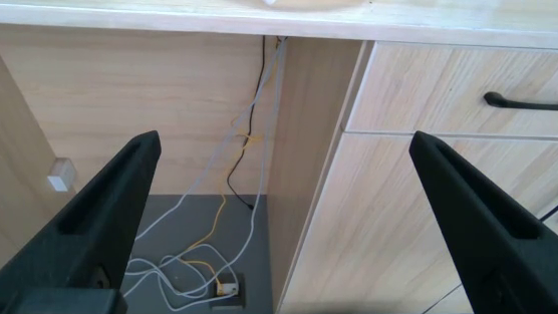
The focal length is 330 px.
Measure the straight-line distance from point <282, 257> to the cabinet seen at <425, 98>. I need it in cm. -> 59.4 cm
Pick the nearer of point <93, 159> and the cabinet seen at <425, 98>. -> the cabinet seen at <425, 98>
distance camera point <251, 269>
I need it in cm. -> 112.8 cm
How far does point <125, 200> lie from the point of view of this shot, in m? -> 0.097 m
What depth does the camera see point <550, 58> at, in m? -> 0.383 m
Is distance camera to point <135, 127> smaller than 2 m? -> yes
